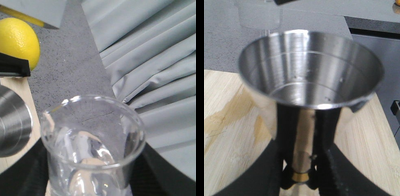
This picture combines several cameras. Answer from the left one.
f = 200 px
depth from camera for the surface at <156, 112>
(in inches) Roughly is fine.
22 inches
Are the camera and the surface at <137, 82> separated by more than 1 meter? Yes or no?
no
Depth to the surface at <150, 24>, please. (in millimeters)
586 millimeters
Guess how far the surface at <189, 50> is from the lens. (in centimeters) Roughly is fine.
50 centimeters
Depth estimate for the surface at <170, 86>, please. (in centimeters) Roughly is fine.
53 centimeters
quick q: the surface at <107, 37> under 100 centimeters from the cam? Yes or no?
yes
